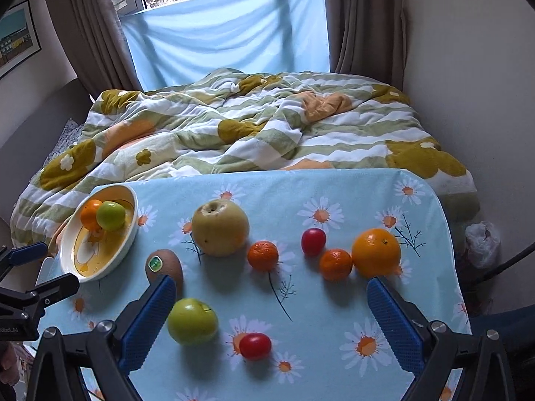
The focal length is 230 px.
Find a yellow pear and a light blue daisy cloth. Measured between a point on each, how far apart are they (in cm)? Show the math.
Yellow pear: pixel (220, 233), depth ≈ 25.0 cm
Light blue daisy cloth: pixel (343, 331), depth ≈ 21.4 cm
Offset across the image ≈ 17.2 cm
Depth offset = 25.0 - 21.4 = 3.6 cm
Straight-line distance = √(offset across the image² + depth offset²) = √(17.2² + 3.6²) = 17.6 cm
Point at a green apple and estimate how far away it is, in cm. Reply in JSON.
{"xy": [193, 321], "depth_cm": 19.4}
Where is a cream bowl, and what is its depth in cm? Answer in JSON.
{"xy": [130, 235], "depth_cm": 28.5}
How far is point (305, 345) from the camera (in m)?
0.212
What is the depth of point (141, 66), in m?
1.159
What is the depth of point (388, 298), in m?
0.086
